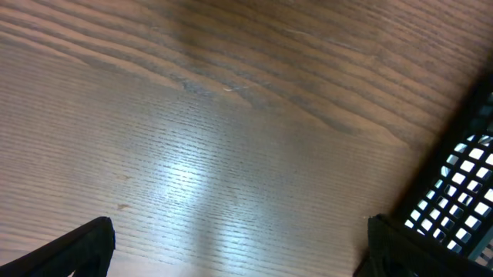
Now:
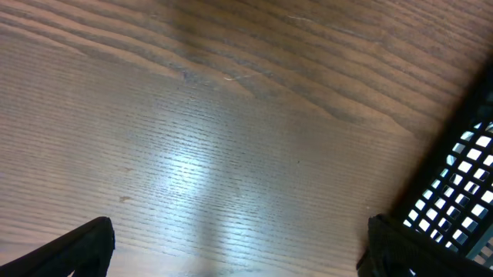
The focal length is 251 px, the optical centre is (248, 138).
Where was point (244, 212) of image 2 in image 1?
[242, 221]
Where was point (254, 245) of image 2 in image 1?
[251, 254]
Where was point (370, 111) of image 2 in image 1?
[366, 123]
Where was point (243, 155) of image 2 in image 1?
[241, 164]
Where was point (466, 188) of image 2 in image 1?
[460, 200]
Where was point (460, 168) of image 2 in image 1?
[454, 179]
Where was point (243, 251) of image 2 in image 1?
[240, 259]
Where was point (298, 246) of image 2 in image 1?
[295, 255]
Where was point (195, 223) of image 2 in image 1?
[192, 231]
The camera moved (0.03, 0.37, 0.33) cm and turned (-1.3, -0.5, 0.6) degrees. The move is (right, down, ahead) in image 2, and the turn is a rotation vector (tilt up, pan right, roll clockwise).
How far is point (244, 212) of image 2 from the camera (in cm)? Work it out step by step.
Match in image 1: (242, 221)
Lens distortion: small
Without the rotation = (242, 221) rotated by (1.3, 0.5, -0.6) degrees = (245, 215)
Disparity in y = 215 - 212 = 3 px, too small to triangulate
Estimated depth ~ 25.0 cm
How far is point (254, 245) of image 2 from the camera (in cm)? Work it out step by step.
Match in image 1: (251, 254)
Lens distortion: small
Without the rotation = (251, 254) rotated by (1.3, 0.5, -0.6) degrees = (254, 247)
Disparity in y = 247 - 245 = 2 px, too small to triangulate
Estimated depth ~ 26.5 cm
